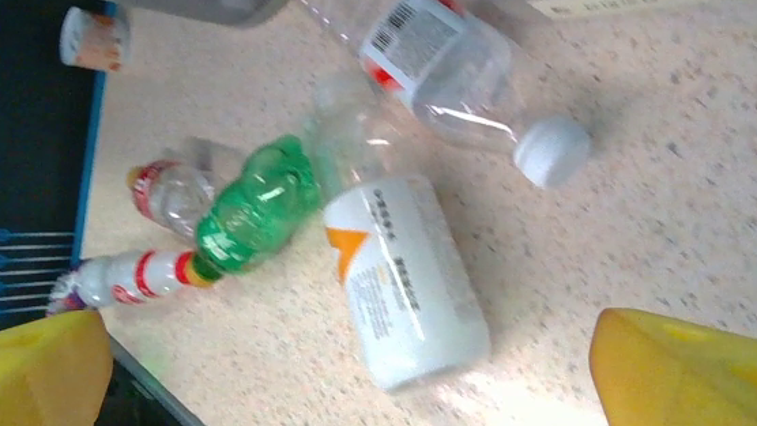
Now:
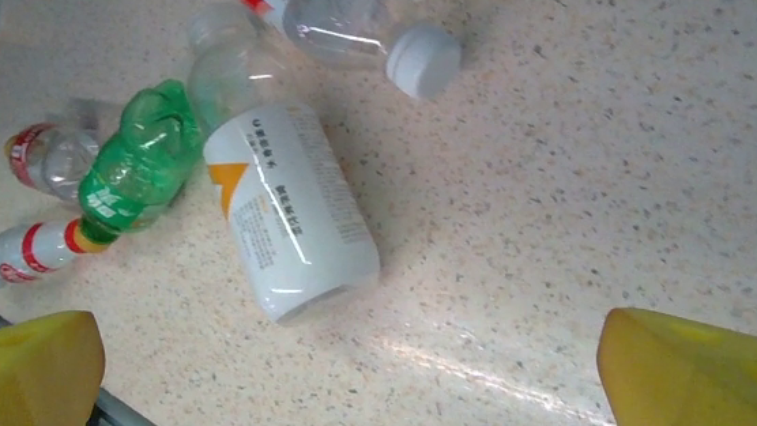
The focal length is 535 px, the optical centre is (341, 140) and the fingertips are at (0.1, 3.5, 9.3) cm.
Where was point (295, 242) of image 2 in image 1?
[412, 317]
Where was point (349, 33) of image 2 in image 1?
[477, 116]
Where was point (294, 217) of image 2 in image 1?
[412, 291]
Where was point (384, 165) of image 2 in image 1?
[498, 242]
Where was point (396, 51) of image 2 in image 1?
[526, 140]
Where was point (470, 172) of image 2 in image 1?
[590, 262]
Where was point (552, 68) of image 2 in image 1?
[687, 168]
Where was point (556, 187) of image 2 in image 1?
[686, 291]
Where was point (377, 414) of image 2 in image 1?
out of view
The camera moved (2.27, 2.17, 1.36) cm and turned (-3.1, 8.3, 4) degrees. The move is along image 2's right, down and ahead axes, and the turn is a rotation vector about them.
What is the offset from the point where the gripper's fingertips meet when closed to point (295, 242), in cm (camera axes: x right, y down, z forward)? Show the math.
Same point in image 1: (412, 317)
Lens distortion: small
Without the rotation = (412, 317) rotated by (3.1, -8.3, -4) degrees = (344, 281)
Disparity in x = 344 - 295 = 49 px
Pixels from centre = 344 - 341 = 3 px
Depth = (focal length × move right - pixels from centre × move ahead) / disparity = (535 × 2.27 - 3 × 1.36) / 49 = (1214.45 - 4.08) / 49 = 1210.37 / 49 = 24.7 cm
Right of the camera = (x - centre x) × depth / focal length = (295 - 341) × 24.7 / 535 = -2.1 cm
Down from the camera = (y - centre y) × depth / focal length = (242 - 140) × 24.7 / 535 = 4.7 cm
From the fingertips = (right, down, depth) - fingertips = (-2.1, 4.7, 24.7) - (0.1, 3.5, 9.3) = (-2.2, 1.2, 15.4) cm
Between the fingers? no
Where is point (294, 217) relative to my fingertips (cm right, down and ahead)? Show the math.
Same point in image 1: (412, 291)
Lens distortion: small
Without the rotation = (412, 291) rotated by (3.1, -8.3, -4) degrees = (343, 256)
Disparity in x = 343 - 294 = 49 px
Pixels from centre = 343 - 341 = 2 px
Depth = (focal length × move right - pixels from centre × move ahead) / disparity = (535 × 2.27 - 2 × 1.36) / 49 = (1214.45 - 2.72) / 49 = 1211.73 / 49 = 24.7 cm
Right of the camera = (x - centre x) × depth / focal length = (294 - 341) × 24.7 / 535 = -2.2 cm
Down from the camera = (y - centre y) × depth / focal length = (217 - 140) × 24.7 / 535 = 3.6 cm
From the fingertips = (right, down, depth) - fingertips = (-2.2, 3.6, 24.7) - (0.1, 3.5, 9.3) = (-2.3, 0.1, 15.4) cm
Between the fingers? no
